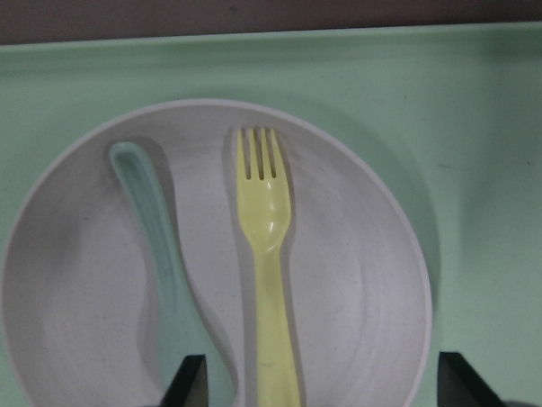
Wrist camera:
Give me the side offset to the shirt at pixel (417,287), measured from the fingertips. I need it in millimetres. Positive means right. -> no shirt in view
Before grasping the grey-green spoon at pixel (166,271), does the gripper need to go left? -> yes
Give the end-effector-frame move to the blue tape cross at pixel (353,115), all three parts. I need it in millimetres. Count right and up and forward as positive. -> can't see any blue tape cross
